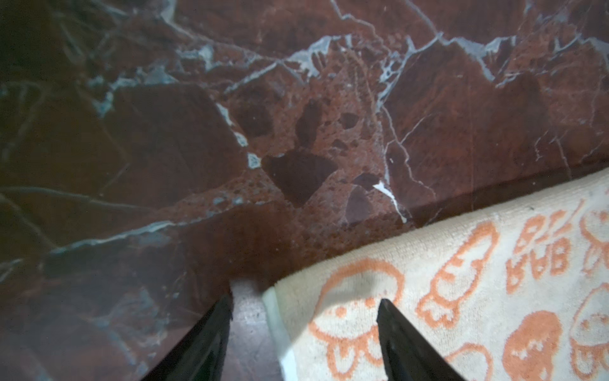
Query: Determine how far the end effector tips are from the towel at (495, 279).
Result: 112 millimetres
